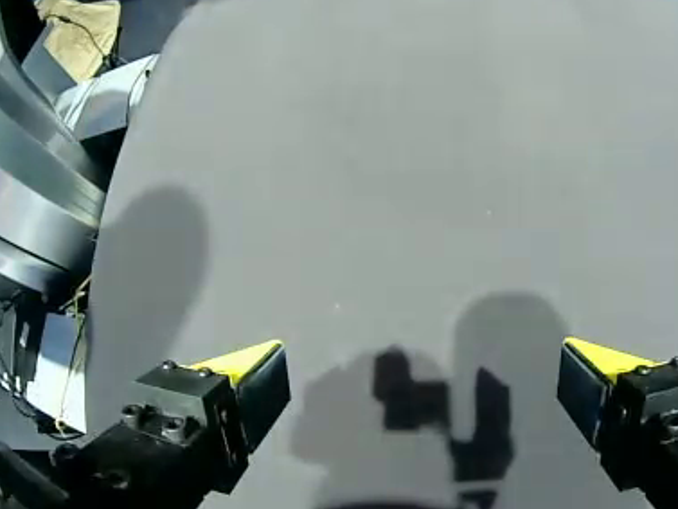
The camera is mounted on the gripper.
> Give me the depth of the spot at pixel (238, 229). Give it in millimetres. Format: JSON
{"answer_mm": 291}
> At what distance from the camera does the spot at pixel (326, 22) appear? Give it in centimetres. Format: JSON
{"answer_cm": 34.1}
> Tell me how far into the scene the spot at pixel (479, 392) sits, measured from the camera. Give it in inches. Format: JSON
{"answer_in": 8.4}
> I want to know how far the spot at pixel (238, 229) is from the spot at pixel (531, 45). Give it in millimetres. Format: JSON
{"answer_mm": 302}
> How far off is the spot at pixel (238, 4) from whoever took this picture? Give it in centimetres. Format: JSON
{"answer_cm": 39.3}
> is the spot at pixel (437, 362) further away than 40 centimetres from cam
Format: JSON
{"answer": false}
